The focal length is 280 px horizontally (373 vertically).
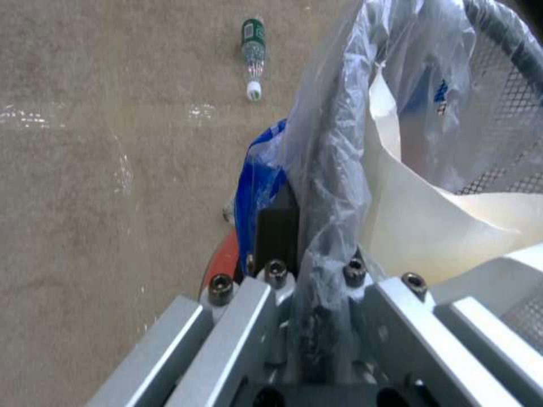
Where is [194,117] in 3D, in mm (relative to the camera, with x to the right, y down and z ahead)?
(-157, -130, 573)

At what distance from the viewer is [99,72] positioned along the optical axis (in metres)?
0.524

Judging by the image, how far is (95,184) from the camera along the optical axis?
1.490ft

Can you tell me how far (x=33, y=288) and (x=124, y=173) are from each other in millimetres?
176

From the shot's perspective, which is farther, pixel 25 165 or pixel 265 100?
pixel 265 100

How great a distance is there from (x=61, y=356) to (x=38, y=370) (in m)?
0.024

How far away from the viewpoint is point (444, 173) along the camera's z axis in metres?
0.181

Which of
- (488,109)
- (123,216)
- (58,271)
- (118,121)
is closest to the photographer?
(488,109)

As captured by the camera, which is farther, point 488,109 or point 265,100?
point 265,100

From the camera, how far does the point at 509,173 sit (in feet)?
0.555

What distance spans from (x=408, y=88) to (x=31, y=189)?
511mm

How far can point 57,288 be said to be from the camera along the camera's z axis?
387mm

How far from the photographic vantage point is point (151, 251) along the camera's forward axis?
45.3 cm

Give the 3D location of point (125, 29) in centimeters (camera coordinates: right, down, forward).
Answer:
(-30.5, -27.2, 57.9)

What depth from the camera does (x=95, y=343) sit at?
1.256ft

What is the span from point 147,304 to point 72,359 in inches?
4.06

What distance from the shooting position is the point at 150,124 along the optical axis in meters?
0.529
